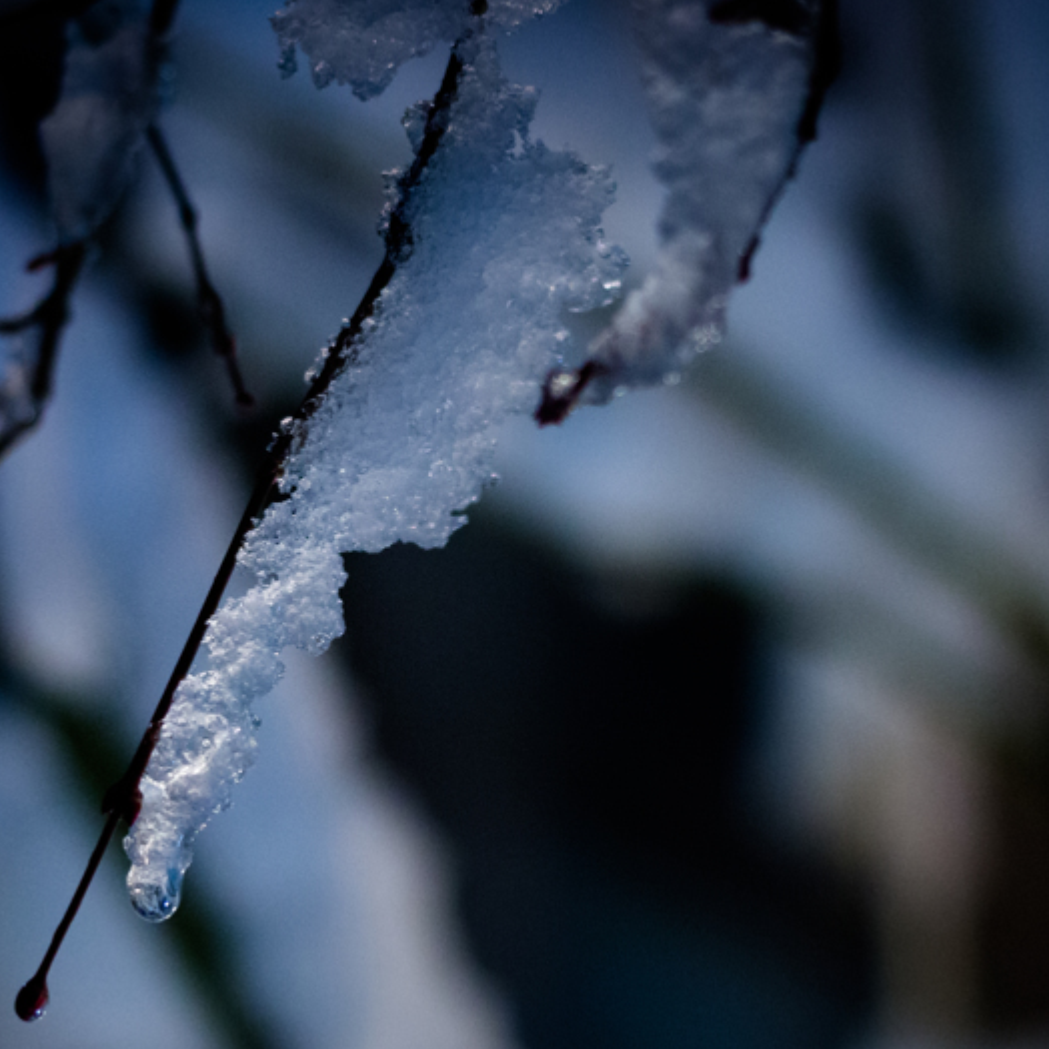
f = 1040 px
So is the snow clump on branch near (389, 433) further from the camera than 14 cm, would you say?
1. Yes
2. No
2
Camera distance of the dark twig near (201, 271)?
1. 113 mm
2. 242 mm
1
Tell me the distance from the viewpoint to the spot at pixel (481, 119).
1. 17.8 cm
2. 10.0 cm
2
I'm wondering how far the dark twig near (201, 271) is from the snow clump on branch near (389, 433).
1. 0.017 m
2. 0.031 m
2
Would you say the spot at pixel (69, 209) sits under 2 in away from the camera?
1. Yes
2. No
2
